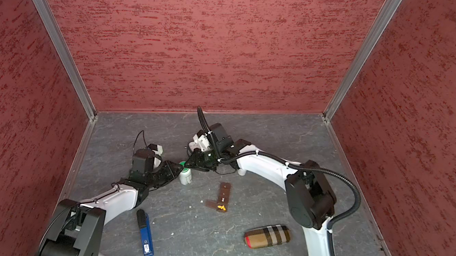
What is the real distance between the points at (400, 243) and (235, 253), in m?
0.553
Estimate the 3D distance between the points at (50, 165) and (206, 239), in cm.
64.7
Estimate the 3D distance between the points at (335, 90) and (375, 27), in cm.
31.3
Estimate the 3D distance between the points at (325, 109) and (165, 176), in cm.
91.1
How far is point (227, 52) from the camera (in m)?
1.000
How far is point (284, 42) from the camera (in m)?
0.966
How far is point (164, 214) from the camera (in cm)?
91.3
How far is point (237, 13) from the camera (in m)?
0.877
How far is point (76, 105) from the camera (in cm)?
114.9
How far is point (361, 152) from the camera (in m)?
1.038
